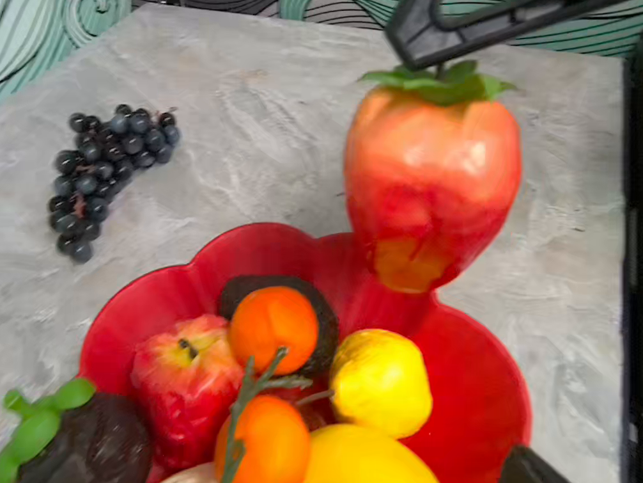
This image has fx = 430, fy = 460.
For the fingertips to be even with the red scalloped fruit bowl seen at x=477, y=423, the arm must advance 9.0 centimetres.
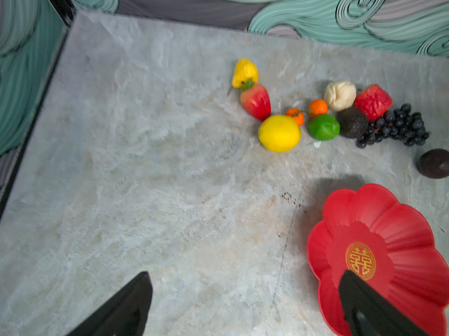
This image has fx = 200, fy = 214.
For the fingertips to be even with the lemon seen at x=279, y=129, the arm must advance 29.8 centimetres.
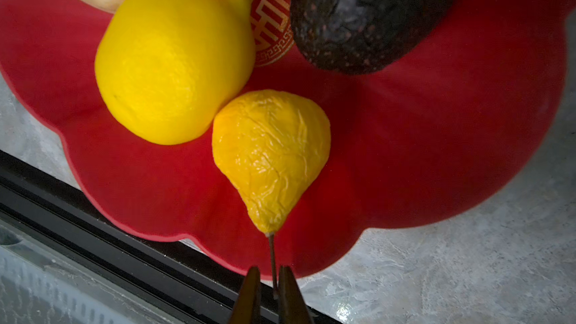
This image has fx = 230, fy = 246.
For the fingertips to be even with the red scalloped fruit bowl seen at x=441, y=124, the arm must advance 3.0 centimetres.
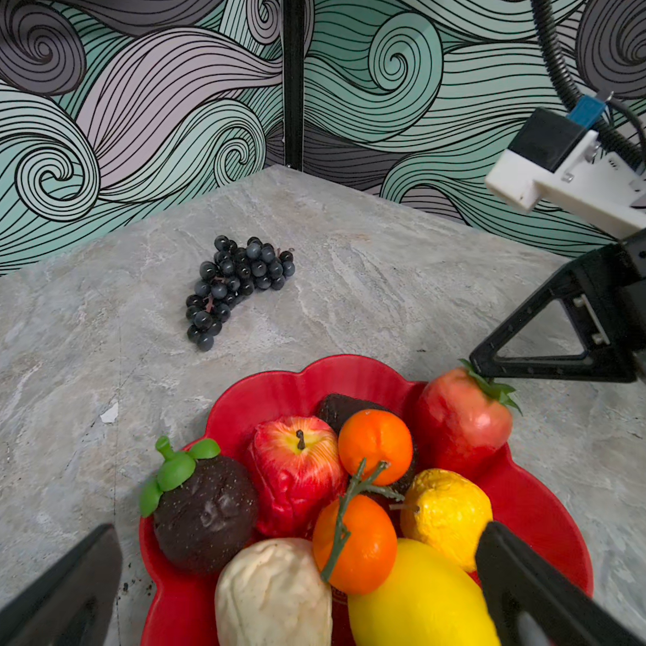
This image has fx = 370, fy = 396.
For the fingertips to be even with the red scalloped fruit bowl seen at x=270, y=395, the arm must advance 18.4 centimetres.
